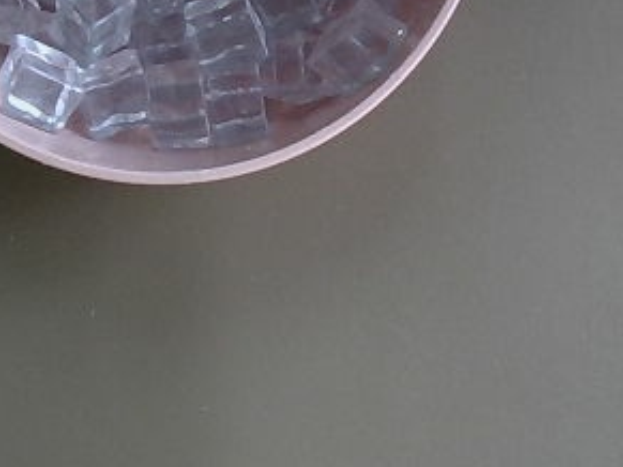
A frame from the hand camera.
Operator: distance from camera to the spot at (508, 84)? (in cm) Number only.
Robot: 39.6
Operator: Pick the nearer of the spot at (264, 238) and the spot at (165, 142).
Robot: spot at (165, 142)
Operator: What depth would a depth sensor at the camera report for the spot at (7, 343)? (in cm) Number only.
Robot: 39.2
